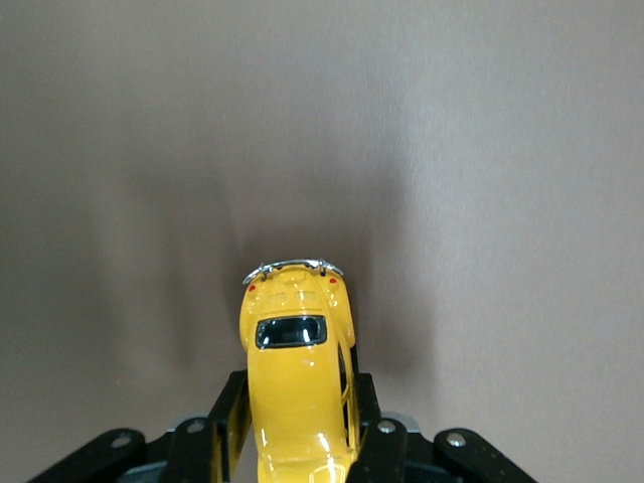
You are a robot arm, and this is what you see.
I'd like the distance from the camera to the surface at (468, 347). No need to be exact. Tell me briefly.

It's 7 in away.

How far back from the lens is the yellow beetle car? No need to be exact. Tell me briefly.

The camera is 5 in from the yellow beetle car.

